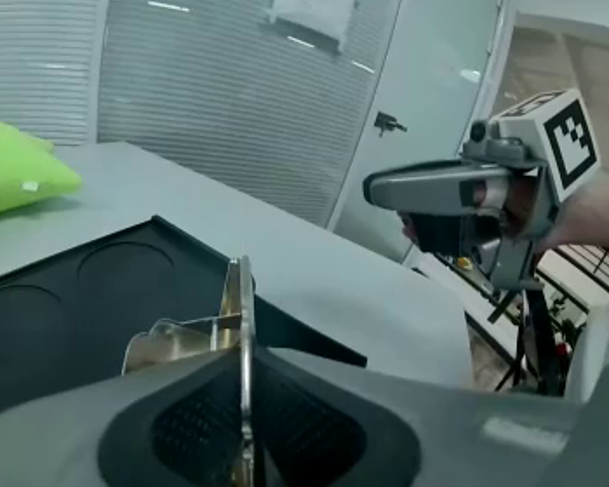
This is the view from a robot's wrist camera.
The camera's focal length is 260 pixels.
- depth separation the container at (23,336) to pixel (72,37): 322 mm
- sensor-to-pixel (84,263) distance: 172 mm
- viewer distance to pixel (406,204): 197 mm
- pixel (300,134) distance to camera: 1005 mm
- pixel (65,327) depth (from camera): 123 mm
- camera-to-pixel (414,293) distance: 441 mm
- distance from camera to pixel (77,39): 435 mm
